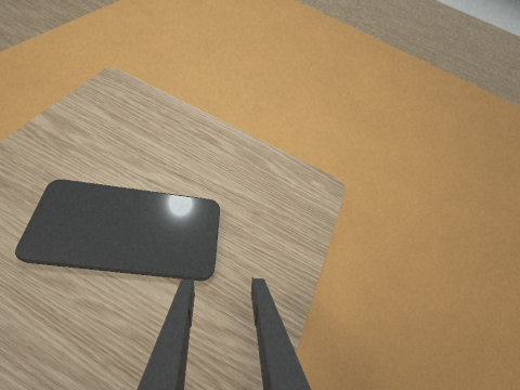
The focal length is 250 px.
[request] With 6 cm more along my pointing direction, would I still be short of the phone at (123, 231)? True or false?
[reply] True.
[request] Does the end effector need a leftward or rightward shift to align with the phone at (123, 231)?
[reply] Hmm, left.
